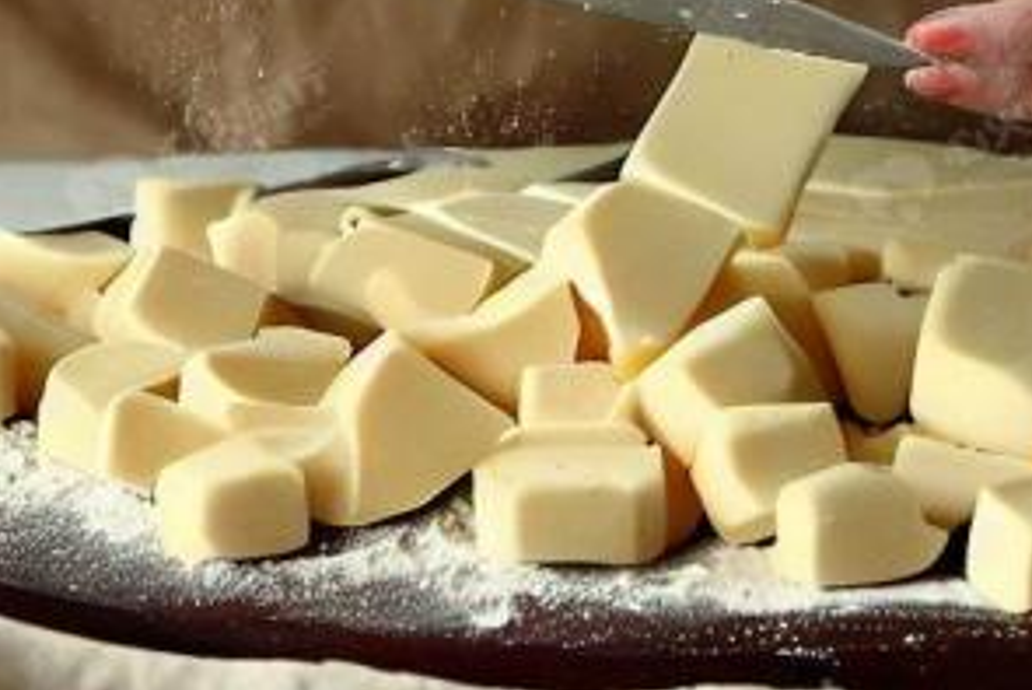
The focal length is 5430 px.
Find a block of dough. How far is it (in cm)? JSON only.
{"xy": [743, 131], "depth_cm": 133.7}
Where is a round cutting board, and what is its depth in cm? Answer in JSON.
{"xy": [599, 611], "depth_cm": 121.8}
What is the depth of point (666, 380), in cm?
126.7
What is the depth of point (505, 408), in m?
1.301
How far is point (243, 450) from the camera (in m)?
1.248
